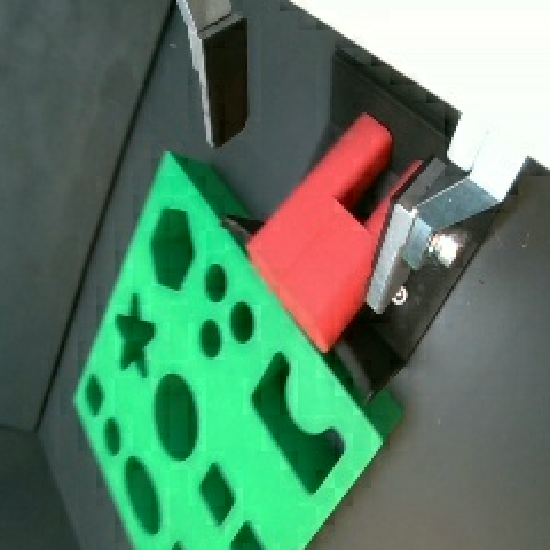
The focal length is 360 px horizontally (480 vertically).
Query: Say the depth of the surface at (1, 326). I need it in centimeters.
Result: 44.4 centimetres
Query: Give the 3D distance separating the surface at (427, 516) and the surface at (351, 425). I need it in centimeters.
Result: 7.9 centimetres
Query: distance camera the surface at (351, 60)
I need it in centimeters.
Result: 22.1 centimetres
Query: Which is farther out, the surface at (42, 484) or the surface at (457, 399)?
Result: the surface at (42, 484)
